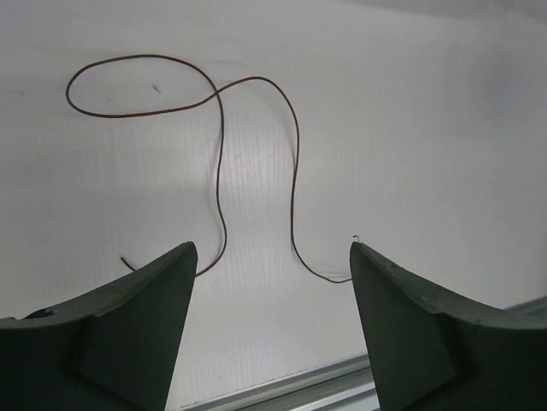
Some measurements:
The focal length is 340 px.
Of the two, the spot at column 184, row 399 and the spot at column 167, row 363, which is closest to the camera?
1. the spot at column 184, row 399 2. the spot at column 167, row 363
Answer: 2
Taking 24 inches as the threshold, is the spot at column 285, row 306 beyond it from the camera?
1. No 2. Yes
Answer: 1
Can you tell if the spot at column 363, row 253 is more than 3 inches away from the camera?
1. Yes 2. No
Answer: 1
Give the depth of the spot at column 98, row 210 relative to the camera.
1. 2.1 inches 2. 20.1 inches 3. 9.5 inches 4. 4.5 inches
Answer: 3
